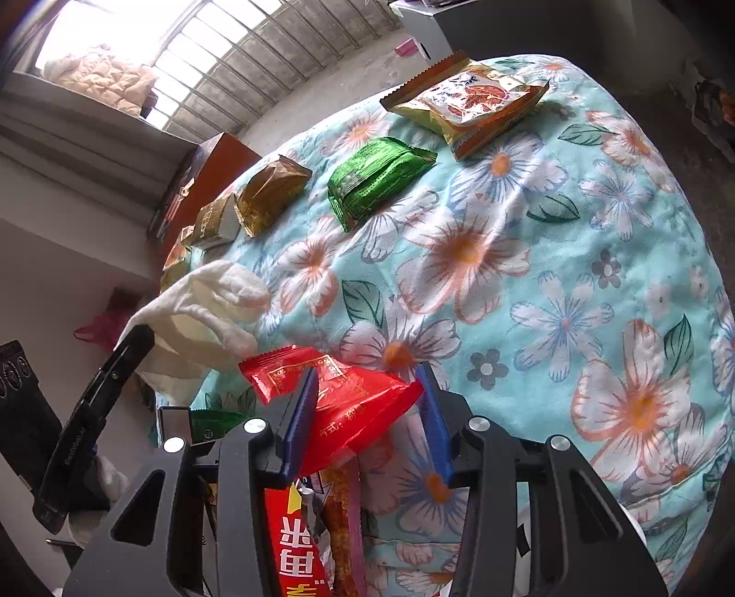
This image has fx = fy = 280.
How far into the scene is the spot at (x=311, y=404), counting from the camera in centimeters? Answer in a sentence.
That's 10.0 centimeters.
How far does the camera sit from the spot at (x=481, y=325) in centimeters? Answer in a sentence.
That's 12.3 centimeters.
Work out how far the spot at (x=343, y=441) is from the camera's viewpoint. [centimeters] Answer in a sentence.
It's roughly 9.3 centimeters from the lens.
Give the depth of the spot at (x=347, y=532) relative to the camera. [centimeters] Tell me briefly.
Roughly 12.3 centimeters from the viewpoint.
